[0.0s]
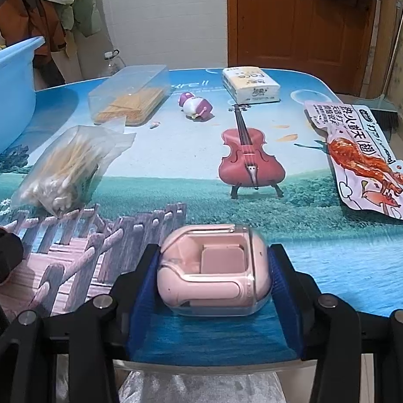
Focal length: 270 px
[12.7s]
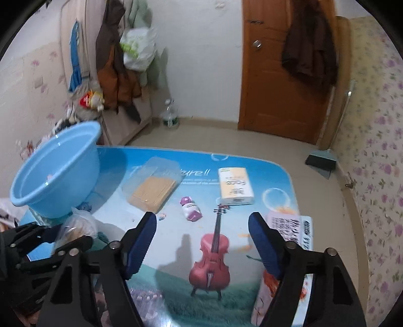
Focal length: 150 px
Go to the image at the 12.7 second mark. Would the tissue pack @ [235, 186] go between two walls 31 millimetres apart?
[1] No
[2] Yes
[1] No
